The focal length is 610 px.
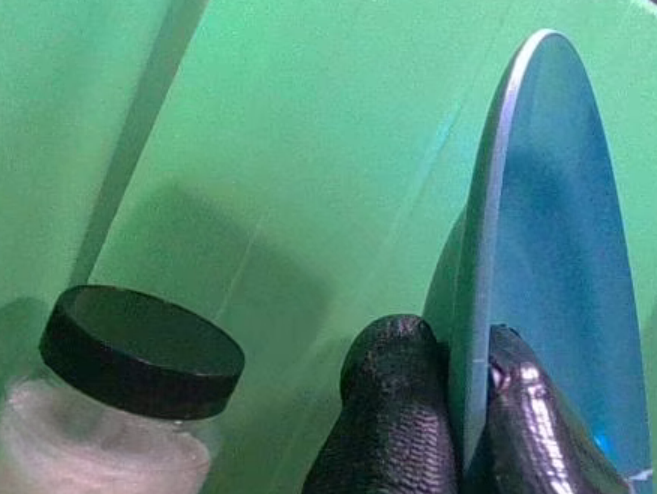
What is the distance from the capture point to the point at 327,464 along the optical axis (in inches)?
2.50

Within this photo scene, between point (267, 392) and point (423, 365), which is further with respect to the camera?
point (267, 392)

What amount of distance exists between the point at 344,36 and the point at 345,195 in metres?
0.098

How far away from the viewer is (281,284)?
40.2 centimetres

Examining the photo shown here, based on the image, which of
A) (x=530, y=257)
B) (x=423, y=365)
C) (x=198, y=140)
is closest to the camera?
(x=423, y=365)

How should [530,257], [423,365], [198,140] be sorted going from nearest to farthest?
1. [423,365]
2. [530,257]
3. [198,140]

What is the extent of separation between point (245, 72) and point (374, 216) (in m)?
0.119

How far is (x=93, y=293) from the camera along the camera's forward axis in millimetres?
356

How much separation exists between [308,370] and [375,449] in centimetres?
35.8

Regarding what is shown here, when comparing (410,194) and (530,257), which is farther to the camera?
(410,194)

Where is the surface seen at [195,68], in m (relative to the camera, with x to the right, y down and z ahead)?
(-0.078, -0.105, 0.380)

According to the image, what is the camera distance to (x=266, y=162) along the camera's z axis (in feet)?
1.285

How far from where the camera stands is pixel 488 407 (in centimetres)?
6.7

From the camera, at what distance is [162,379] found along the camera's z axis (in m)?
0.303

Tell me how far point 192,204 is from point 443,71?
180mm

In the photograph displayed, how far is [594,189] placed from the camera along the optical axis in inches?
8.02

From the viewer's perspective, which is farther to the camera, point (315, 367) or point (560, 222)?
point (315, 367)

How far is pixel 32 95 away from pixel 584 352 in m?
0.233

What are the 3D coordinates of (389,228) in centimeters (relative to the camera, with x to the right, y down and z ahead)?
(4.1, -1.1, 40.6)

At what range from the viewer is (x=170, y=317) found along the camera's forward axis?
1.216ft

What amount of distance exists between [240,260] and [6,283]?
13.8cm

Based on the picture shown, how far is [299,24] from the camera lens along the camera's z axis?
0.383 m

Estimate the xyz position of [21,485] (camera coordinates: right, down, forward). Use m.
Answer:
(-0.144, 0.113, 0.294)
